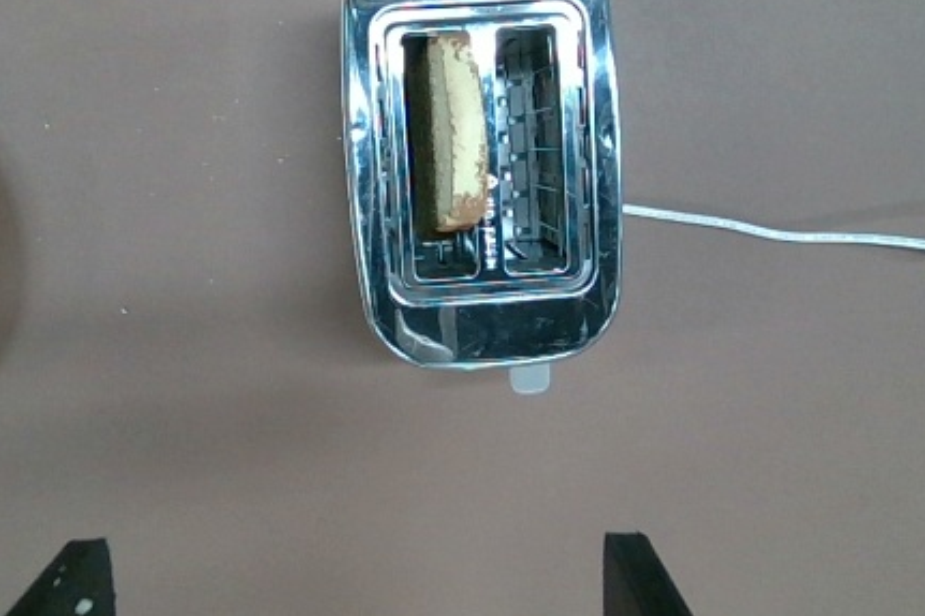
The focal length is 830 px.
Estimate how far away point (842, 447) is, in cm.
68.4
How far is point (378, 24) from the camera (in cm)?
46.0
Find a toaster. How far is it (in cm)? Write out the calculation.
Location: (475, 310)
Opposite edges: (346, 156), (619, 142)
Apparent size = √((619 - 346)² + (156 - 142)²) = 273 px
Physical size ≈ 15.5 cm
Depth = focal length · physical size / apparent size = 830 · 15.5 / 273 = 47.1 cm
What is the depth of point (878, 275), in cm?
66.7
